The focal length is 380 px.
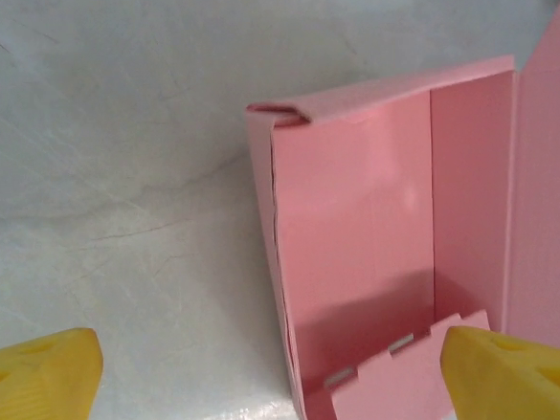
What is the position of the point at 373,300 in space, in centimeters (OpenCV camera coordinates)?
(5.1, 4.9, 20.6)

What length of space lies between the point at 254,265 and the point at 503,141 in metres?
0.125

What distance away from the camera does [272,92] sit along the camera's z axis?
0.188 meters

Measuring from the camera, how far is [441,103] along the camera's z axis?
0.188 meters

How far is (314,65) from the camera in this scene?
198mm

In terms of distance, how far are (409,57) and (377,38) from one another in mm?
25

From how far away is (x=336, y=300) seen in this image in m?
0.196

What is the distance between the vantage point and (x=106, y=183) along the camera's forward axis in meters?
0.155

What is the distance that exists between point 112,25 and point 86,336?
130 mm

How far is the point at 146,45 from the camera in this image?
16.1cm

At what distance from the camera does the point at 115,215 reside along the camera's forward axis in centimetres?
15.6

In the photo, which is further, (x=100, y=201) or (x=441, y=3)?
(x=441, y=3)

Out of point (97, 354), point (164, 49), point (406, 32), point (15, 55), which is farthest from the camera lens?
point (406, 32)

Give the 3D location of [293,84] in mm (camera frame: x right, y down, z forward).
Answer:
(7, -64, 193)

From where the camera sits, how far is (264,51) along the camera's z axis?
0.185 m

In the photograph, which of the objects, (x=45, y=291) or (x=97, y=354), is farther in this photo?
(x=45, y=291)

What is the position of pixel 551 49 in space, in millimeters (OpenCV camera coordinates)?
(101, -60, 142)

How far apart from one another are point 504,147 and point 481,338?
11.2 centimetres

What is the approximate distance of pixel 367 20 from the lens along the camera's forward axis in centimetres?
21.3

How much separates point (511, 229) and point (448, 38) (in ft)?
0.450

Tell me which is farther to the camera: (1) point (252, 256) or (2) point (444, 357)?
(1) point (252, 256)

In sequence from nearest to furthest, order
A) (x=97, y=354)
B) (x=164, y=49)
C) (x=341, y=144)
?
(x=97, y=354), (x=164, y=49), (x=341, y=144)

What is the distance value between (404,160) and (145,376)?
0.537 feet
